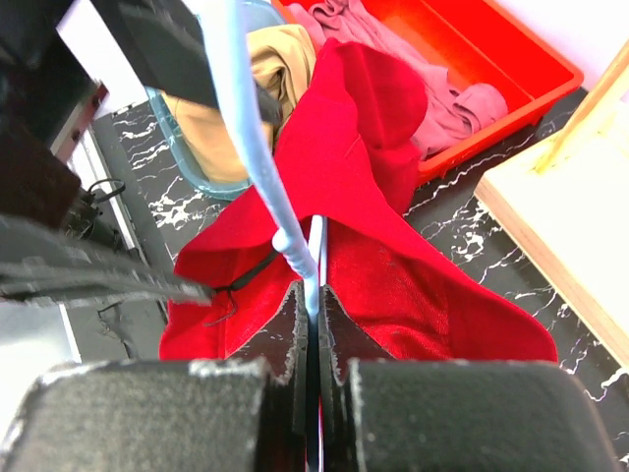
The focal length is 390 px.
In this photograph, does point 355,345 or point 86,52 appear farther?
point 86,52

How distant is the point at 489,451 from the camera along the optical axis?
0.029 metres

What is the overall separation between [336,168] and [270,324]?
8.5 cm

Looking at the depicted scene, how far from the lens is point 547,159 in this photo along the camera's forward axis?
20.70 inches

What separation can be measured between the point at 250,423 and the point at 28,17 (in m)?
0.167

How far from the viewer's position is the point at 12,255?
115mm

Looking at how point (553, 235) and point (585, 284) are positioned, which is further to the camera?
point (553, 235)

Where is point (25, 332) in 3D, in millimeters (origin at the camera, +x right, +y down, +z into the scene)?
(-417, 132, 541)

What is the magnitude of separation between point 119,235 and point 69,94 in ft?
1.493

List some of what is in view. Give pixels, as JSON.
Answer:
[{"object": "thin light-blue wire hanger", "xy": [257, 157]}]

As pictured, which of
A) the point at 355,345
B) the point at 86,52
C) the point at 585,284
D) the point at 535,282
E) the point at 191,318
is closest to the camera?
the point at 355,345

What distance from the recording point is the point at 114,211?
0.602 metres

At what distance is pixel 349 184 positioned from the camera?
0.517 ft

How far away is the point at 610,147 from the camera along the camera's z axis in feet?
1.855

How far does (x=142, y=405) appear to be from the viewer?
32mm

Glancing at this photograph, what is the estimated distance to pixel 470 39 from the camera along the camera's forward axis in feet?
2.181

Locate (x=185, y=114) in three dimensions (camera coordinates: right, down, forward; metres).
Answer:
(-0.191, -0.180, 0.549)

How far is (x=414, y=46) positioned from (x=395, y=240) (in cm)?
66.4
